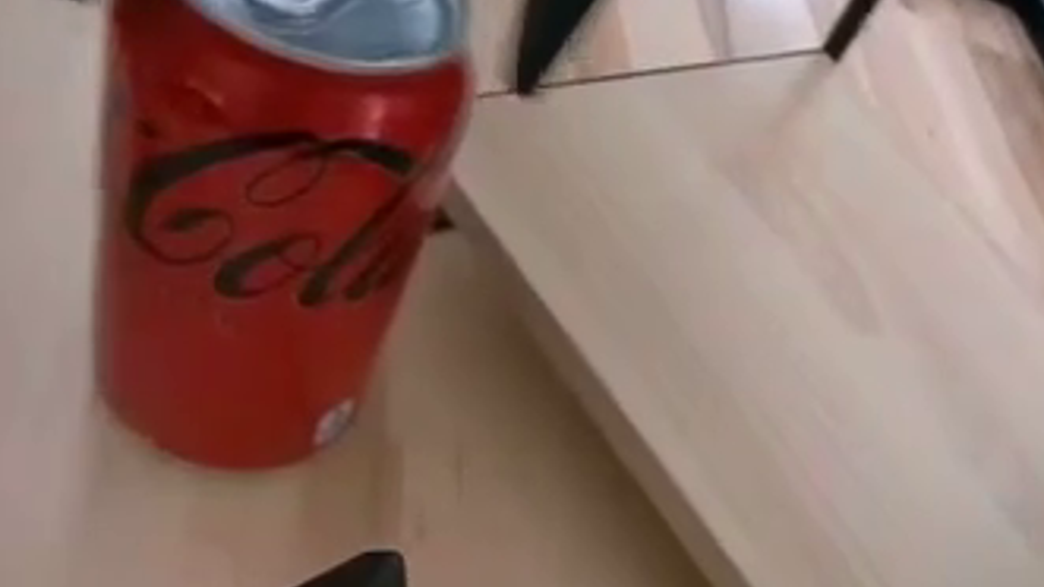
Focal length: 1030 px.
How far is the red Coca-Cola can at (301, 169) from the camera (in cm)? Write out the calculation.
Real size ≈ 6.0 cm
Endpoints: (106, 162), (446, 175)
Size in the image = √((446 − 106)² + (175 − 162)²) = 340 px
Depth = focal length × real size ÷ size in the image = 1030 × 6.0 ÷ 340 = 18.2 cm
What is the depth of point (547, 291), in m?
0.268
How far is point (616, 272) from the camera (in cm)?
28.3
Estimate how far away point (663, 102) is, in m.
0.339
